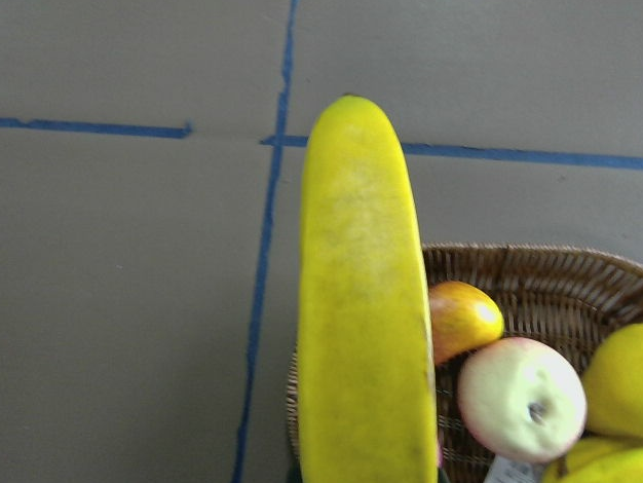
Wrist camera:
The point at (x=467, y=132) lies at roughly 0.41 meters from the camera.
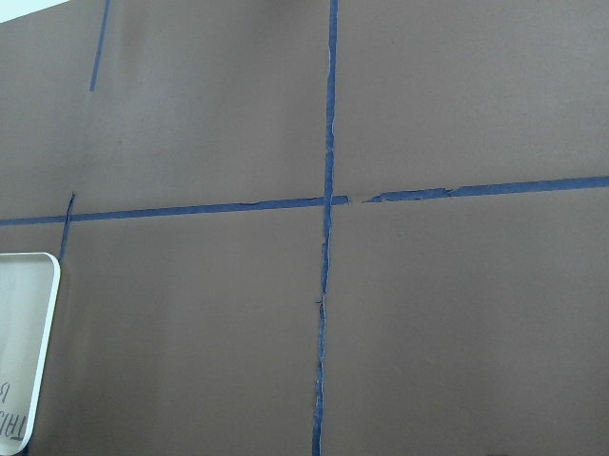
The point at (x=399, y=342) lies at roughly 0.43 meters from the camera.
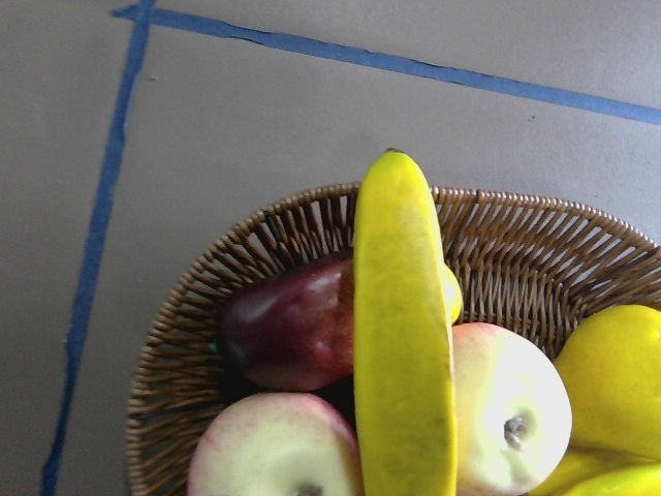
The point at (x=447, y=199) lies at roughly 0.24 meters from the camera.
